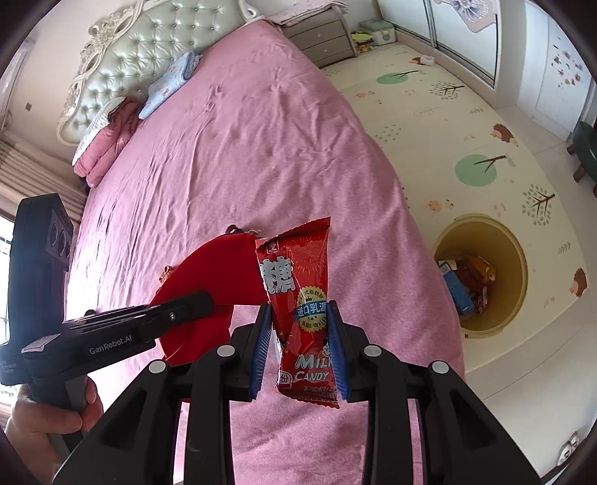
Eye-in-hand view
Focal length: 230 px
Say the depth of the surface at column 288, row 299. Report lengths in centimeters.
12.0
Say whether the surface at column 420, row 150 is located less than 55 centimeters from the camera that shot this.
nope
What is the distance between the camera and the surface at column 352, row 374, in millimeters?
70
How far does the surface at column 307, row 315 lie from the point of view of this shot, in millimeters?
115
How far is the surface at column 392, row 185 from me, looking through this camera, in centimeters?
29.6
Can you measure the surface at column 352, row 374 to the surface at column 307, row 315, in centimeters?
4.8
